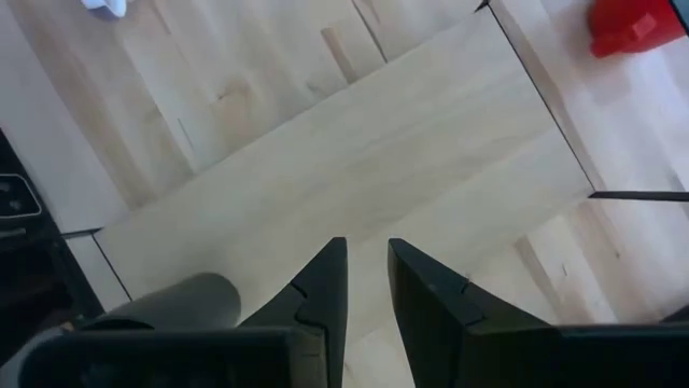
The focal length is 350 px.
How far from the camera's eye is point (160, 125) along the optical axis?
0.347 meters

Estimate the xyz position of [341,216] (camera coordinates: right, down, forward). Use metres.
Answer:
(-0.001, 0.020, 0.312)

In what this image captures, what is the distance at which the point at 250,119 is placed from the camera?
0.351m

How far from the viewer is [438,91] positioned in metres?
0.314

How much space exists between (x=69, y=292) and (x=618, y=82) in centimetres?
59.5

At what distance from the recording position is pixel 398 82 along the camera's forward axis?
31.3 centimetres

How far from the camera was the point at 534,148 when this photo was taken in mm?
317

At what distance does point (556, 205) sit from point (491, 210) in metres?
0.061

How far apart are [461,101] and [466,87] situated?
14mm

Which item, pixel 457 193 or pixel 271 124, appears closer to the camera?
pixel 457 193

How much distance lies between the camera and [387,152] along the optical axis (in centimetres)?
31.3

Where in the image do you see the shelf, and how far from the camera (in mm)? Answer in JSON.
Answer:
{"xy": [409, 151], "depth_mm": 314}

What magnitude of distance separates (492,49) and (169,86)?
12.23 inches

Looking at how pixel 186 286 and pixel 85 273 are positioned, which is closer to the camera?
pixel 186 286

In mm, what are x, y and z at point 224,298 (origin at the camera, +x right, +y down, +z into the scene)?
(-93, 83, 277)

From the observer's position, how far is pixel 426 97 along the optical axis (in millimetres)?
314

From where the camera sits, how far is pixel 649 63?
0.369 m

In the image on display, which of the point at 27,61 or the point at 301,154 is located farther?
the point at 27,61
